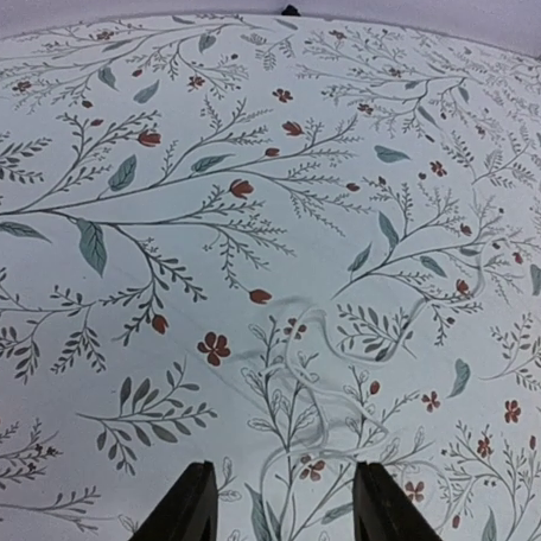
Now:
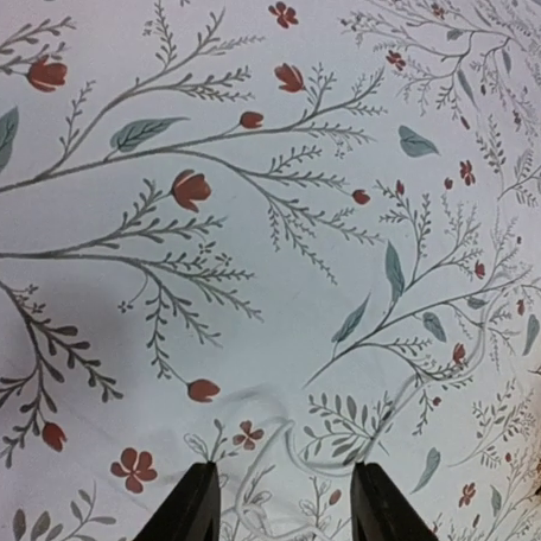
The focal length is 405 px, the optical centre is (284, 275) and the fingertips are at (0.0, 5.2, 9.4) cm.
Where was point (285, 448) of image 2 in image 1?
[325, 340]
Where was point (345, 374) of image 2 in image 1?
[363, 292]
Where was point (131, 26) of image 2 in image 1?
[193, 112]
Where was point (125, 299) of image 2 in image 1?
[206, 244]
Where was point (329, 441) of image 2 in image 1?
[359, 340]
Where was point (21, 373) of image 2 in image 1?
[141, 284]
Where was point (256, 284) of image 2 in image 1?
[289, 235]
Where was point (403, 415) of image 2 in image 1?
[421, 327]
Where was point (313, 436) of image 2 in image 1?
[346, 334]
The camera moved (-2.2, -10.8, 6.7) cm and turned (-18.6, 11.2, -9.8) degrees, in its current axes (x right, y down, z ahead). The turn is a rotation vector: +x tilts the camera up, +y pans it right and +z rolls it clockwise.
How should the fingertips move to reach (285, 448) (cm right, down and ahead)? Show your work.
Same point in image 1: (325, 340)
Lens distortion: large, but it has little effect on this depth
Corrected for the turn = (325, 340) rotated by (18.6, -11.2, 9.8) degrees = (245, 207)
Parallax in y = 207 - 448 = -241 px
Pixels from centre = 207 - 275 = -68 px
Depth = (focal length · move down - pixels from centre · move ahead) / parallax = (405 · (-10.8) - (-68) · 6.7) / (-241) = (-4374 - (-455.6)) / (-241) = -3918.4 / (-241) = 16.3 cm
Right of the camera ≈ 0.1 cm
Down from the camera ≈ 7.4 cm
Offset = (right, down, depth) - fingertips = (0.1, 7.4, 16.3) - (0.0, 5.2, 9.4) = (0.1, 2.2, 6.9) cm
Would the fingertips close on that exact spot? no
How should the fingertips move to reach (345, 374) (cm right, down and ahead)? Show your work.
Same point in image 1: (363, 292)
Lens distortion: small
Corrected for the turn = (363, 292) rotated by (18.6, -11.2, 9.8) degrees = (291, 165)
Parallax in y = 165 - 374 = -209 px
Pixels from centre = 165 - 275 = -110 px
Depth = (focal length · move down - pixels from centre · move ahead) / parallax = (405 · (-10.8) - (-110) · 6.7) / (-209) = (-4374 - (-737)) / (-209) = -3637 / (-209) = 17.4 cm
Right of the camera ≈ 2.7 cm
Down from the camera ≈ 4.4 cm
Offset = (right, down, depth) - fingertips = (2.7, 4.4, 17.4) - (0.0, 5.2, 9.4) = (2.7, -0.8, 8.0) cm
Would the fingertips close on that exact spot? no
